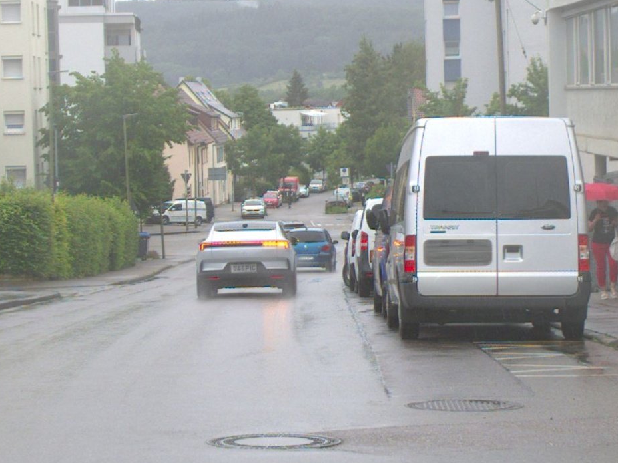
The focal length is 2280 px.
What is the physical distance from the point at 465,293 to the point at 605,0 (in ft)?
110

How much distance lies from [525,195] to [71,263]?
4391 cm

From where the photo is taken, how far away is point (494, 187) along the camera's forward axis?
913 inches

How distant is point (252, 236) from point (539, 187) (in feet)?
70.5

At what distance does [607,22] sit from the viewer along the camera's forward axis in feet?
181

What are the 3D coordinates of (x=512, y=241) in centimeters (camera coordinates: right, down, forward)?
(206, 10, 2313)

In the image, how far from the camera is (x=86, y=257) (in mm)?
67968

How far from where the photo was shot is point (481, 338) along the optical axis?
2414cm

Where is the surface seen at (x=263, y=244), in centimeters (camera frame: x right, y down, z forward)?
(-89, 24, 4432)

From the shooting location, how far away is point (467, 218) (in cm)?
2312

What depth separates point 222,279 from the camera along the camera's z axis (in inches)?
1748

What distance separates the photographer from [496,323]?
2392 cm

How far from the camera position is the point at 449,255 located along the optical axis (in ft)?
75.2

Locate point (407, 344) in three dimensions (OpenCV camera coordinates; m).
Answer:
(0.98, 1.12, 22.79)

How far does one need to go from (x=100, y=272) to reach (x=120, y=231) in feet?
13.4

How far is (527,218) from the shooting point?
2309 centimetres

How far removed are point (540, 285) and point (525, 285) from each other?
153 mm
